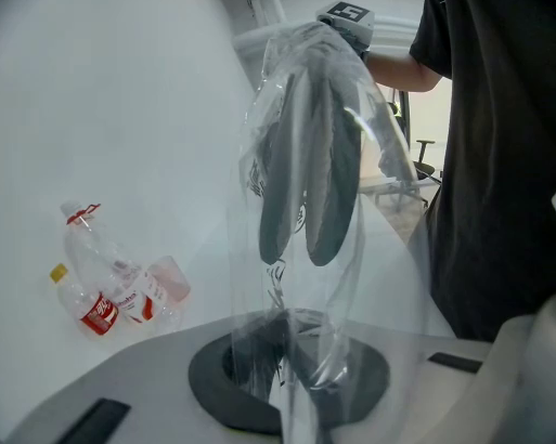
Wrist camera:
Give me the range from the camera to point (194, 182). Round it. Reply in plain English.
The depth of point (194, 182) is 0.54 m.
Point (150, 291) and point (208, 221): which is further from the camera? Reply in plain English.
Of the pair point (150, 291) and point (208, 221), the one farther out is point (208, 221).
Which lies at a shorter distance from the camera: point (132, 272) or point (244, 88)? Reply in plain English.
Between point (132, 272) and point (244, 88), the one more in the foreground is point (132, 272).
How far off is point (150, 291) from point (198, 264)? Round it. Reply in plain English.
Point (198, 264) and point (150, 291) are 0.22 m apart.
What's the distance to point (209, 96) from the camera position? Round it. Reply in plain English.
Seen from the camera, point (209, 96) lies at a depth of 0.68 m.
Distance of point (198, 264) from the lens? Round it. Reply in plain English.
The depth at point (198, 264) is 0.45 m.
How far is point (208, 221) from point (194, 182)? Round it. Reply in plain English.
In the real scene, point (208, 221) and point (194, 182) are separated by 0.15 m, point to point.
